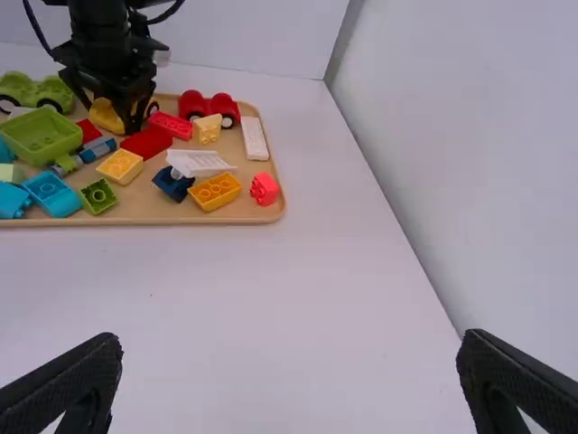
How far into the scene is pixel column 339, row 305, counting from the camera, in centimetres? Somewhere near 41.4 cm.
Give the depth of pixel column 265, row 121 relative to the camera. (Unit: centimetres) The depth is 61.9 cm.
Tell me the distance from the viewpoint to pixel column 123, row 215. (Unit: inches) Roughly 16.2 in from the viewpoint.
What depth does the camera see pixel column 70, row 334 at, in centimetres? Its depth is about 31.9 cm.
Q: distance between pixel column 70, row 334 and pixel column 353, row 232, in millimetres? Approximately 350 mm.
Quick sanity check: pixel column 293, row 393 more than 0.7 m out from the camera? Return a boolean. False
